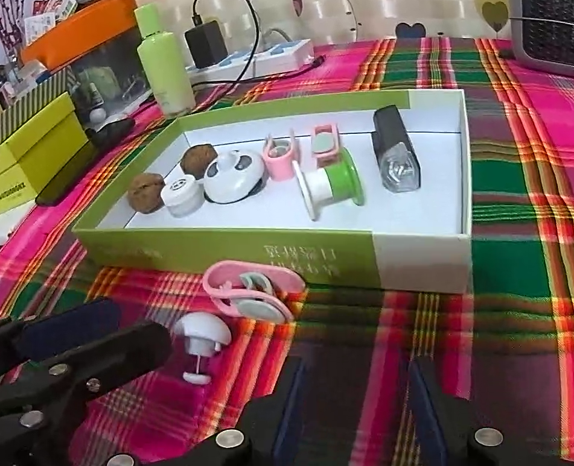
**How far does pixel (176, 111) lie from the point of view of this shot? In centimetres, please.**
43.7cm

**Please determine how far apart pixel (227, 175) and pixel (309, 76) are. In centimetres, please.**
23.6cm

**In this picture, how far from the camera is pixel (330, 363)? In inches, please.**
5.6in

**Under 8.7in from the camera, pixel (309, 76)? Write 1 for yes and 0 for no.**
0

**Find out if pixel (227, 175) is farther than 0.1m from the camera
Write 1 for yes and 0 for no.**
1

